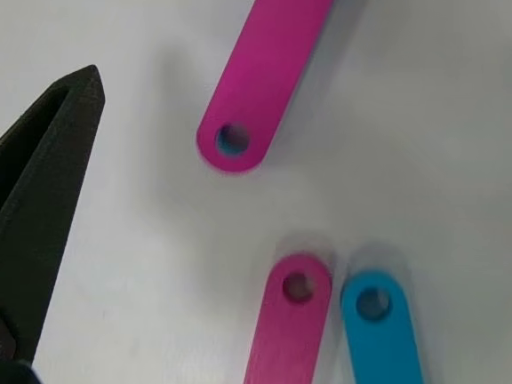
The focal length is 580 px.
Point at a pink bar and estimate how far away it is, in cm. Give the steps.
Position in the image: (293, 320)
Edges: (256, 328), (320, 343)
Size in the image = √((320 - 256)² + (343 - 328)²) = 66 px
Physical size ≈ 1.8 cm
Distance from the camera = focal length × physical size / size in the image = 580 × 1.8 / 66 = 15.8 cm
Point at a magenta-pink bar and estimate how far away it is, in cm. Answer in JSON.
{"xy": [285, 20], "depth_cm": 15.8}
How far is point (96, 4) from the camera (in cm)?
17.4
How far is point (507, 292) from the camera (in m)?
0.161
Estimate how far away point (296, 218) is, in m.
0.165
